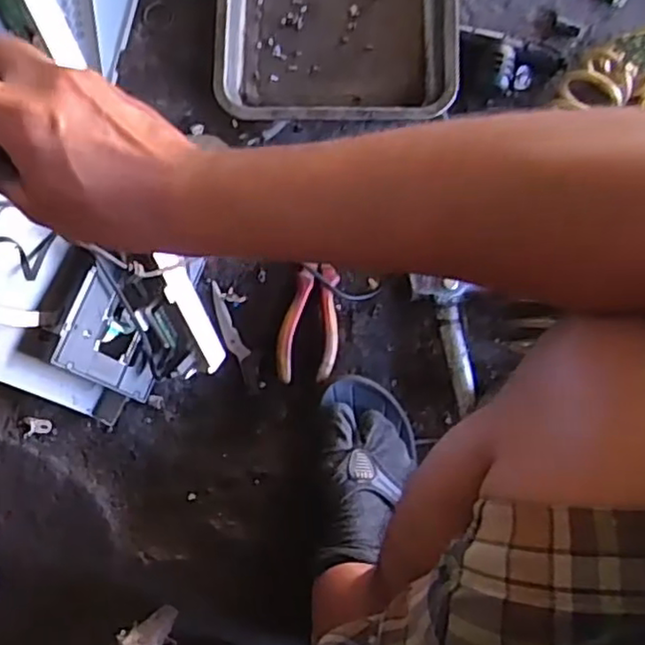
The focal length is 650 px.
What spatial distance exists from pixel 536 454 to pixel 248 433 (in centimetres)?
46.2

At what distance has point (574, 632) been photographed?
0.240 meters

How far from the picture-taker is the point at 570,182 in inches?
9.67

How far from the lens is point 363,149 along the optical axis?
29.3cm

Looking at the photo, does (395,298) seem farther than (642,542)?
Yes

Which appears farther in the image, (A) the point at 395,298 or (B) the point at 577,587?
(A) the point at 395,298

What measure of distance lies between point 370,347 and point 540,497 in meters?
0.466

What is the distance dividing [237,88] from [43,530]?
534mm

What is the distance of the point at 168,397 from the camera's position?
0.703 meters

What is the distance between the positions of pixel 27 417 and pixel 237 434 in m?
0.228

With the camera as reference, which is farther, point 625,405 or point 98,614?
point 98,614

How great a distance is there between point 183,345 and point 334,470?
0.641 ft

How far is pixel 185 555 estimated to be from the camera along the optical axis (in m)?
0.678

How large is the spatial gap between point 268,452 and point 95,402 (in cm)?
19.4

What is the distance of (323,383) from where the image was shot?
701 millimetres

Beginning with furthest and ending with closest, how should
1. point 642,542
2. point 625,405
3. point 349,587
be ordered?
point 349,587
point 625,405
point 642,542

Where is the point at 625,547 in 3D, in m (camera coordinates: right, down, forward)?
(0.095, 0.073, 0.226)

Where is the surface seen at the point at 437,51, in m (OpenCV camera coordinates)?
(0.118, -0.299, 0.757)

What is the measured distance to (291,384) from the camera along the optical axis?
704mm

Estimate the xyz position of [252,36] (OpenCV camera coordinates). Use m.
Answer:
(-0.090, -0.334, 0.768)

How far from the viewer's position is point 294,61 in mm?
766

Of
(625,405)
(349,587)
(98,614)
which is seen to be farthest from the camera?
(98,614)

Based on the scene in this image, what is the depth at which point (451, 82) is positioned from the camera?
727 millimetres
